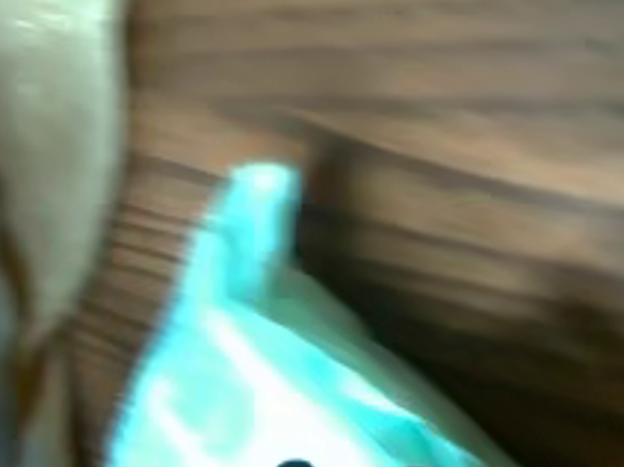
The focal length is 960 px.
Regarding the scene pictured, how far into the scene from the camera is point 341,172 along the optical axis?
149 millimetres

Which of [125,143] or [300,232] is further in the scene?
[125,143]

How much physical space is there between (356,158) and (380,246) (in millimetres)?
14

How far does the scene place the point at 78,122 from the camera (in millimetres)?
178

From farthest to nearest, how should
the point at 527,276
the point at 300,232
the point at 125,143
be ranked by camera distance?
1. the point at 125,143
2. the point at 300,232
3. the point at 527,276

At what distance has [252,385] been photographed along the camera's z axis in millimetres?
130

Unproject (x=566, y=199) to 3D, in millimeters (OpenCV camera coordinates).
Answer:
(34, -5, 125)

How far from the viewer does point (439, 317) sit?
14.6cm

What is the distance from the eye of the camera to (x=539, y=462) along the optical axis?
0.468ft

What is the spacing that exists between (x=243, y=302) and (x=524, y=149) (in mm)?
43

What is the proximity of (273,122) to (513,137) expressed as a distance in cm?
4.3

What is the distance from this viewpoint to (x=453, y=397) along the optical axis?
14.9 cm

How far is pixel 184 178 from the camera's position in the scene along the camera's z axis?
0.174m

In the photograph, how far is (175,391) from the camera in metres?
0.140

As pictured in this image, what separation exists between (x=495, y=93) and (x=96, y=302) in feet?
0.359

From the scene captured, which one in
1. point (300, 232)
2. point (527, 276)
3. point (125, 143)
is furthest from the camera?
point (125, 143)

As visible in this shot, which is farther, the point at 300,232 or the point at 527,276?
the point at 300,232

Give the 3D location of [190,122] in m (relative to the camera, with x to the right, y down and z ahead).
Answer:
(-0.021, -0.019, 0.167)

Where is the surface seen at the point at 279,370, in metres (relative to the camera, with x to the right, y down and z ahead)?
(-0.004, 0.018, 0.126)

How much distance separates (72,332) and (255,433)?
0.307 ft

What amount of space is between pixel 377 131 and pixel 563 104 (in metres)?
0.031

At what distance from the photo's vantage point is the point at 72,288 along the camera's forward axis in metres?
0.199
